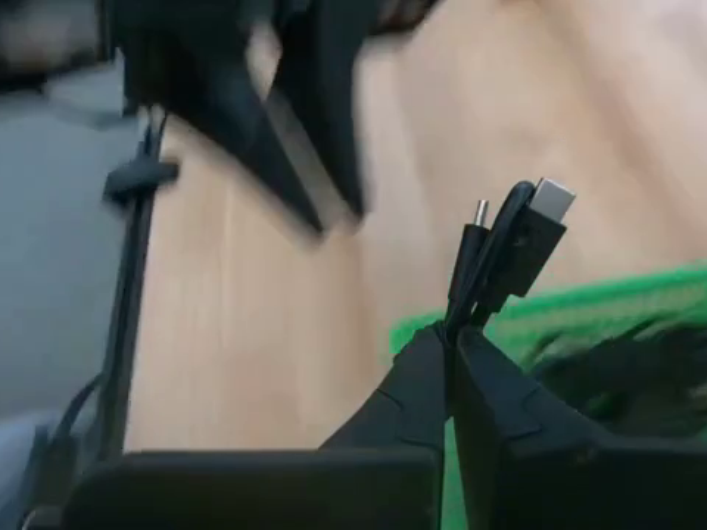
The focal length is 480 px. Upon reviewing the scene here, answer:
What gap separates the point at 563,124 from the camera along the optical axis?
28.7cm

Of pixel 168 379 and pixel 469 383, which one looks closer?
pixel 469 383

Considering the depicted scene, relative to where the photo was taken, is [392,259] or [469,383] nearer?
[469,383]

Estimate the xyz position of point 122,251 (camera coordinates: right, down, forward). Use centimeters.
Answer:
(-15.5, -0.9, 33.8)

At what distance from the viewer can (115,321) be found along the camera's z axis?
12.19 inches

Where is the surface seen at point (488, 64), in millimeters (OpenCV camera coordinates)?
(95, -142, 328)

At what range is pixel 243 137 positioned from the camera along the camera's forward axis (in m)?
0.138

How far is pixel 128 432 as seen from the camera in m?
0.270

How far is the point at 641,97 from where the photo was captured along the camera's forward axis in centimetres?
28.0

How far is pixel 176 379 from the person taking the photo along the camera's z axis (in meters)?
0.278

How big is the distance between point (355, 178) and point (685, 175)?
210 mm

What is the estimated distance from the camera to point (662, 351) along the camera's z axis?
16.2cm

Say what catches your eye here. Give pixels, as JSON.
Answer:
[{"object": "black USB cable", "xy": [508, 252]}]

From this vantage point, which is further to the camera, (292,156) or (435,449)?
(292,156)

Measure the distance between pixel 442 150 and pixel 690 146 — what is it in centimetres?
14.4

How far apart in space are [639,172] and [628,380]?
0.484ft

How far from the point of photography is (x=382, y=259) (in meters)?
0.277

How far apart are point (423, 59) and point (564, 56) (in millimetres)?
99
